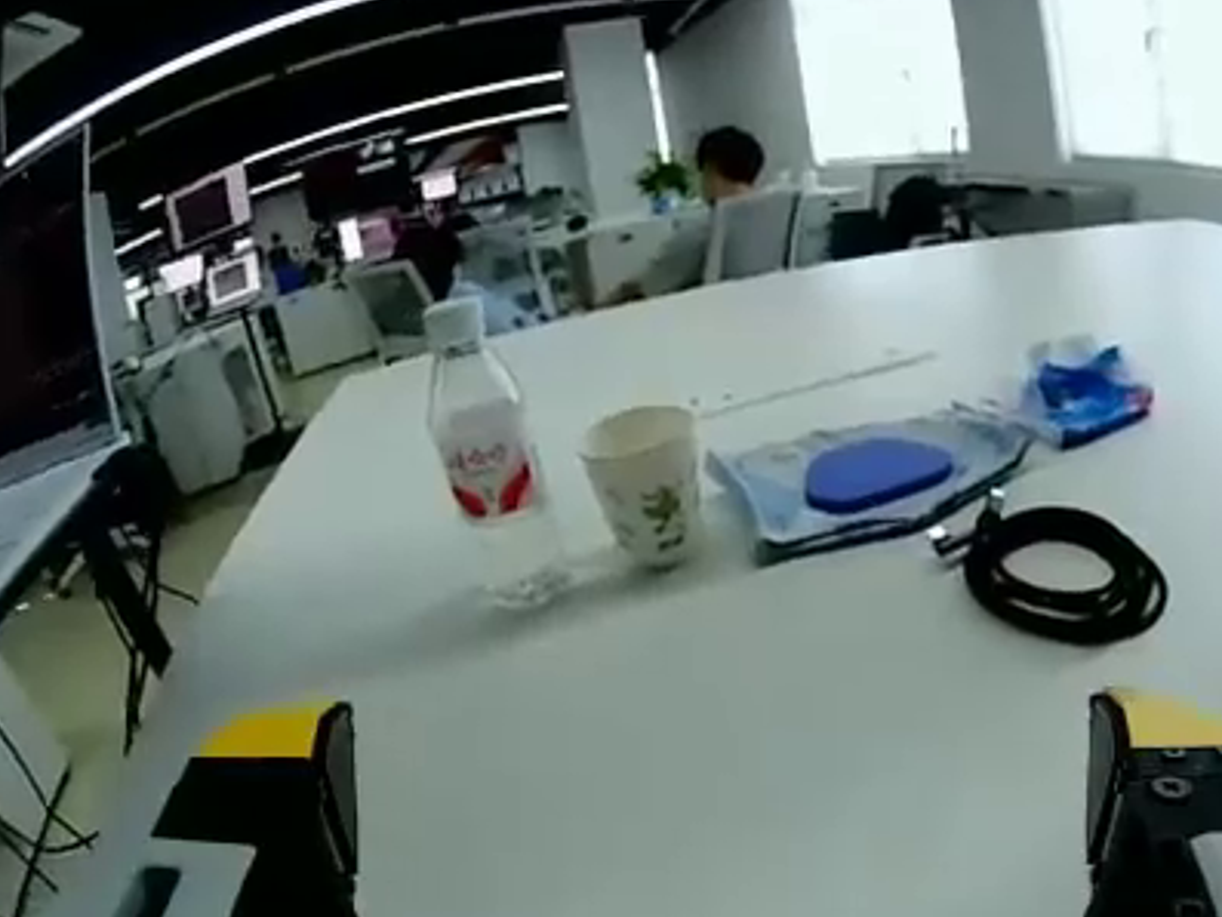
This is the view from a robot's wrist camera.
**How long is the paper cup at (641, 456), measured along its longest visible side?**
Best guess, 9.5 cm.

**Planning a pinch grasp on the paper cup at (641, 456): how wide is it?**
Something like 5.9 cm.

